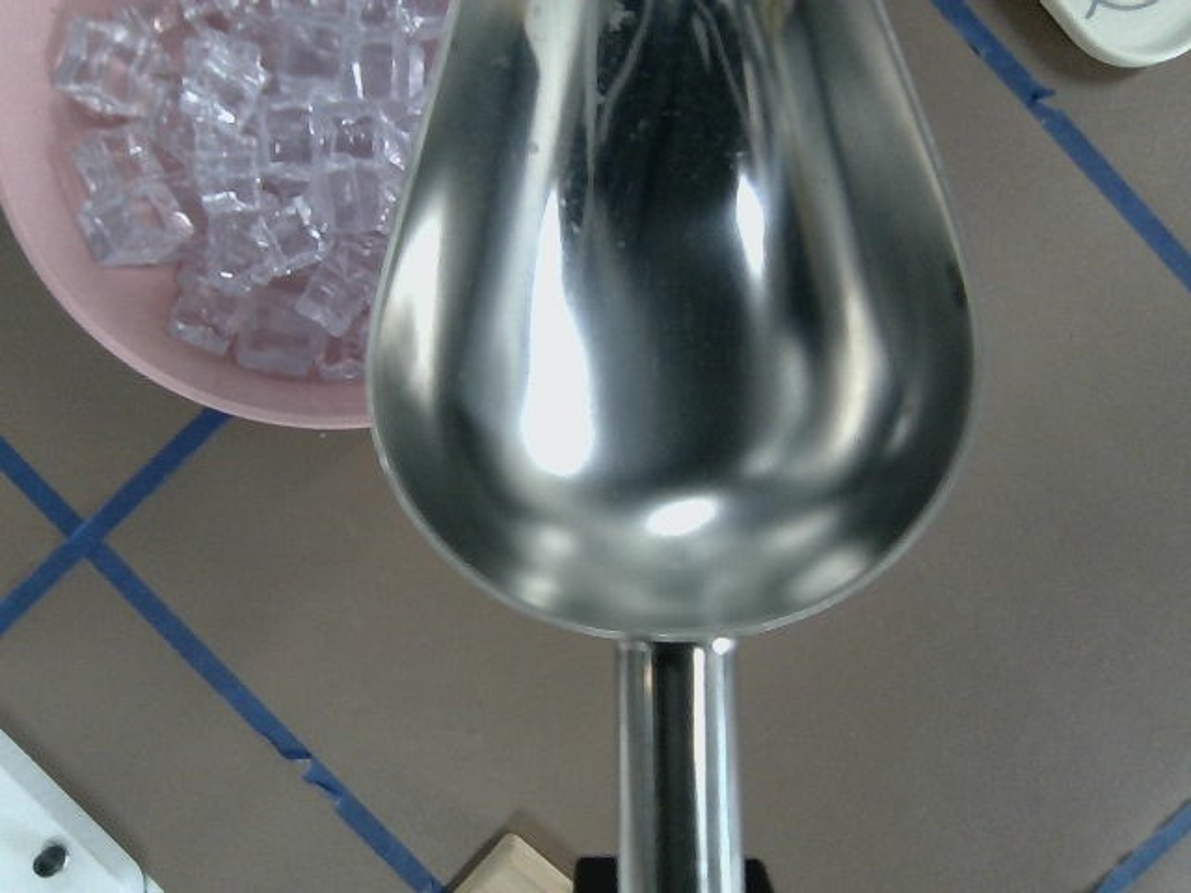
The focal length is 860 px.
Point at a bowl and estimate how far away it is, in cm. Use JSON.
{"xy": [121, 306], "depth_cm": 26.3}
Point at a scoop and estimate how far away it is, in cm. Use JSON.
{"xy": [672, 345], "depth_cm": 11.0}
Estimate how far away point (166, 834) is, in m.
0.352
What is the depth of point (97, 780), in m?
0.350
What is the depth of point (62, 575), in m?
0.345
